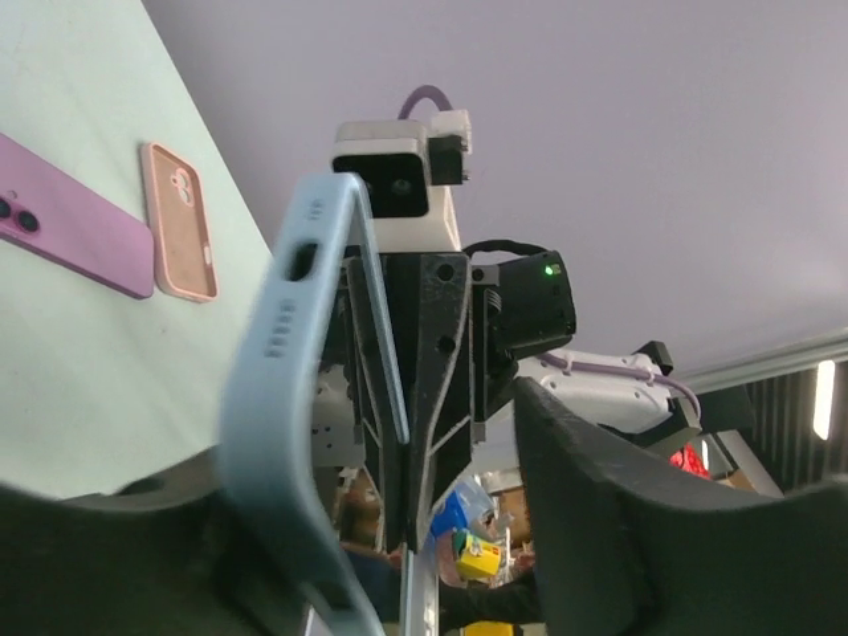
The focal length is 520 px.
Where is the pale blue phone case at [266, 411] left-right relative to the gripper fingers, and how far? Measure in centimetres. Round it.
2 centimetres to the left
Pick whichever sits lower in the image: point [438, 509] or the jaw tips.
point [438, 509]
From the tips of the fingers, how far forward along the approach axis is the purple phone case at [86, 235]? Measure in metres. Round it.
roughly 0.21 metres
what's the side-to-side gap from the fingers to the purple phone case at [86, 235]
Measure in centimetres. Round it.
25 centimetres to the left
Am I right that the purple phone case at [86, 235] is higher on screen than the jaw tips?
yes
